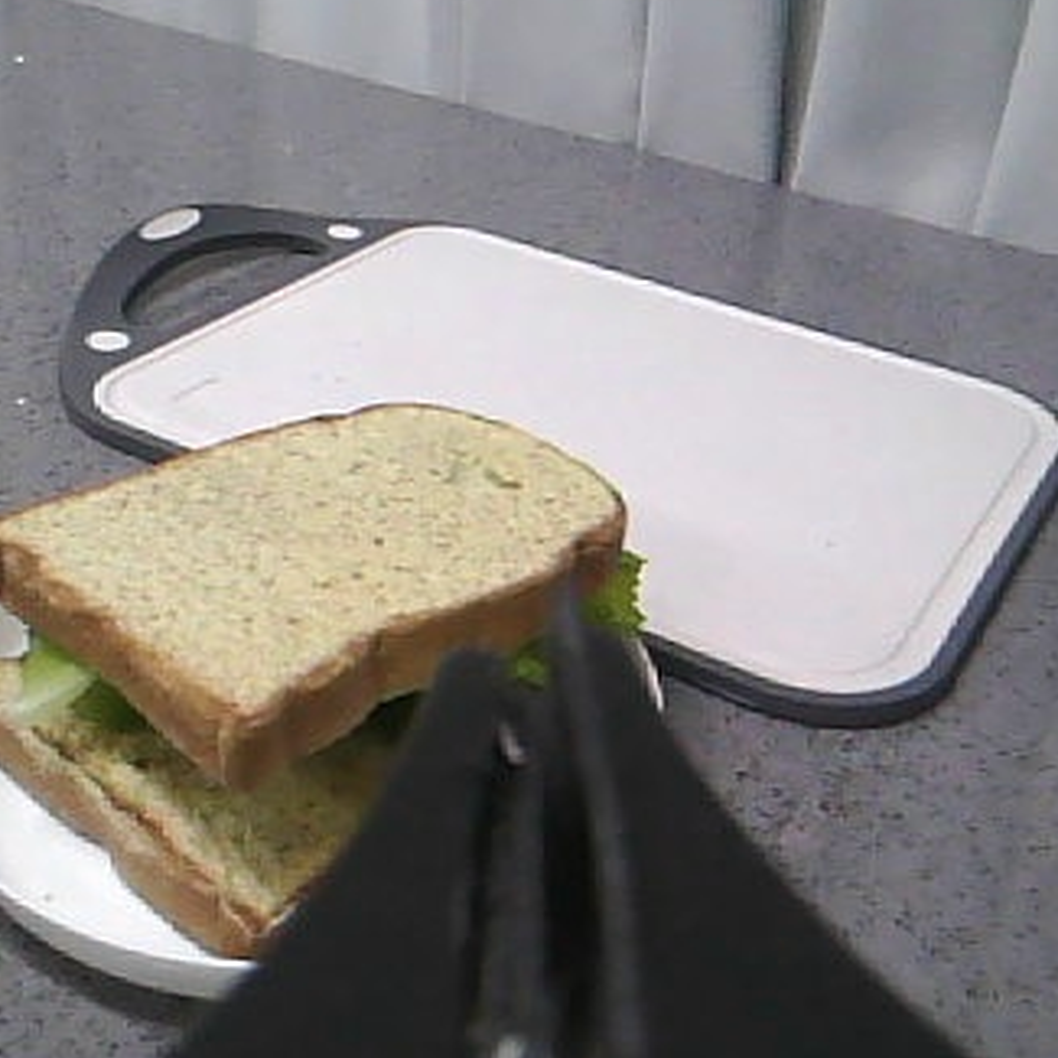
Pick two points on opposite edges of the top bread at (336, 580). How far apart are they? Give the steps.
Actual size ≈ 13.8 cm
Endpoints: (89, 663), (614, 488)
Size in pixels = √((614 − 89)² + (663 − 488)²) = 553 px
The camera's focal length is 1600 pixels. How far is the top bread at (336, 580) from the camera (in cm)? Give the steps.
Depth = focal length × actual size / size in pixels = 1600 × 13.8 / 553 = 39.9 cm
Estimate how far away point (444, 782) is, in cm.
9.1
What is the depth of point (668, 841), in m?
0.085
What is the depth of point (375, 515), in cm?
39.9
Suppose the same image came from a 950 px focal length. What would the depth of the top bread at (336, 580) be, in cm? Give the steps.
Depth = focal length × actual size / size in pixels = 950 × 13.8 / 553 = 23.7 cm
